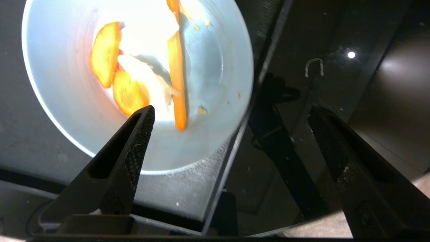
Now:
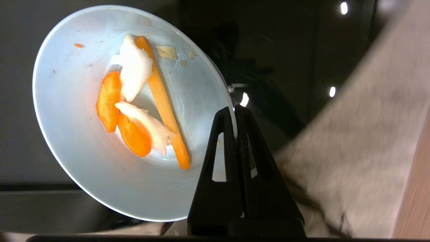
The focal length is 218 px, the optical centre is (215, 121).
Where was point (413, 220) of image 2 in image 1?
out of view
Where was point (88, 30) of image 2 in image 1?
out of view
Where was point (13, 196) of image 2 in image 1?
out of view
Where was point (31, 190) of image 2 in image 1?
out of view
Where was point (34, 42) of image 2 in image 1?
out of view
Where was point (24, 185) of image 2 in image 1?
out of view
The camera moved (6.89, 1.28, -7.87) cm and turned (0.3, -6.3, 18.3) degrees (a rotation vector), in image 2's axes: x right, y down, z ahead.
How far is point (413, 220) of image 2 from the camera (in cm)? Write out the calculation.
In image 1: out of view, so can't triangulate
Estimated depth ≈ 82.4 cm
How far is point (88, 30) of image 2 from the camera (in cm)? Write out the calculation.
In image 1: out of view, so can't triangulate
Estimated depth ≈ 12.3 cm
